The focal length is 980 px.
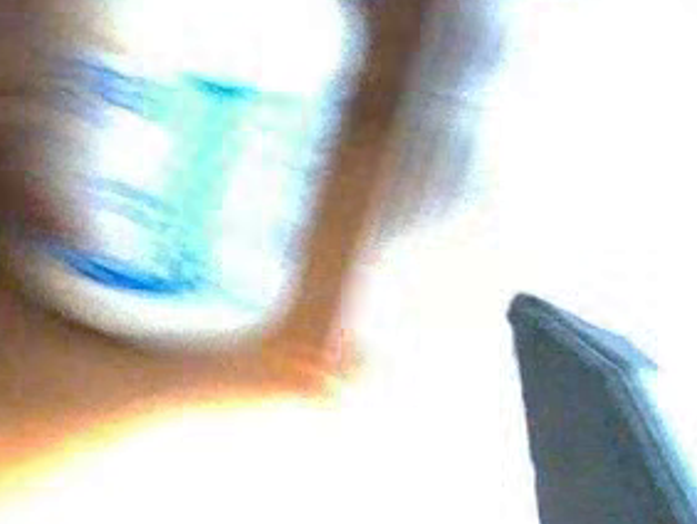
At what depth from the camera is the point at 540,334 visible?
0.112 m

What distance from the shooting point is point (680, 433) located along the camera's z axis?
0.091m

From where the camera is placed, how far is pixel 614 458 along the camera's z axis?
0.095 metres

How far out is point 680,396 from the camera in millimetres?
97
